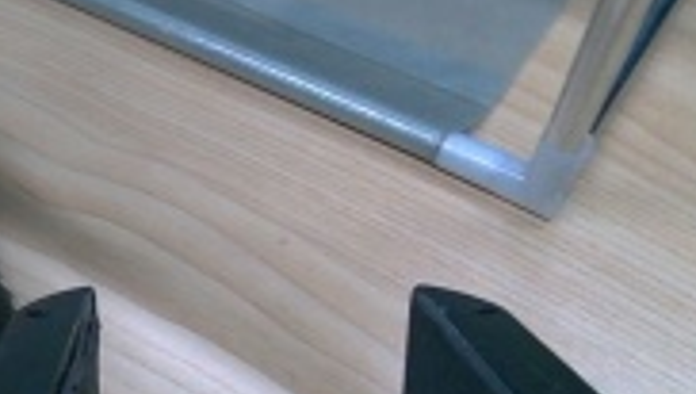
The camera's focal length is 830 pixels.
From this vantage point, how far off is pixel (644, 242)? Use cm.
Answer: 24.5 centimetres
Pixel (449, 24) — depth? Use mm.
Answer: 291 millimetres
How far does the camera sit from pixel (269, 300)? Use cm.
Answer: 22.7 centimetres
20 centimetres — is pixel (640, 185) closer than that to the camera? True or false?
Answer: false
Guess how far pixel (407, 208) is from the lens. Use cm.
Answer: 24.8 centimetres
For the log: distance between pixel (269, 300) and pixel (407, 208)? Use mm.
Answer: 50 millimetres
